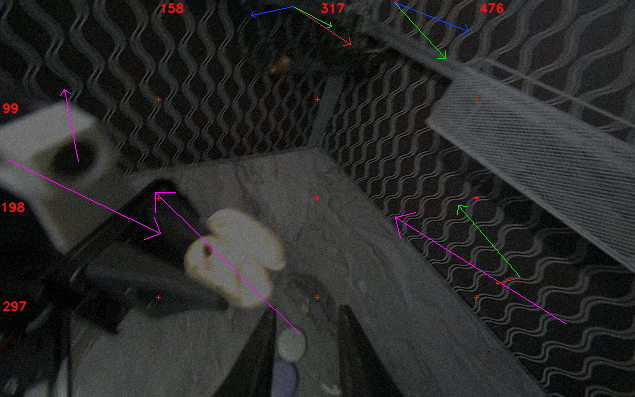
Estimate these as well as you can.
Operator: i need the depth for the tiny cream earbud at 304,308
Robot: Approximately 17.4 in.
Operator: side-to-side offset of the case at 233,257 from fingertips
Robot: I'd say 1.7 in to the left.
